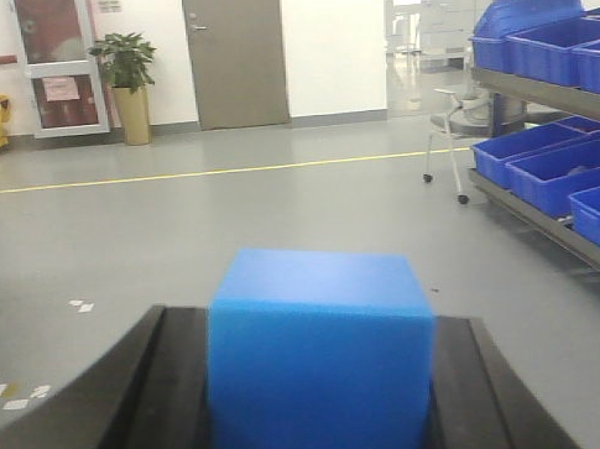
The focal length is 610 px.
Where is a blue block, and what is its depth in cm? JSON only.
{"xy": [322, 337], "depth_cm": 8.8}
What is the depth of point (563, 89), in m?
2.220
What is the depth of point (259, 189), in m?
3.754
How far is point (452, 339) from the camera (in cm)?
10.3
